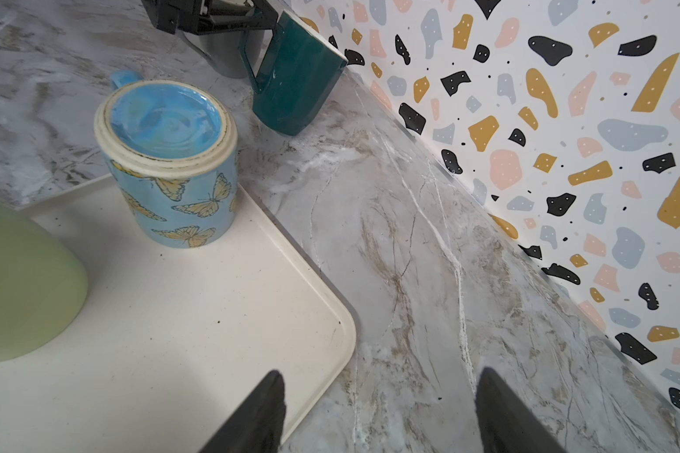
**Question:** Would a leftward sideways sweep of the gripper, in the camera's view, be the direction that could clip the blue butterfly mug at (165, 129)?
**Answer:** yes

**Question:** To get the blue butterfly mug at (165, 129) centred in the shot as soon as possible, should the camera turn right or left?
**Answer:** left

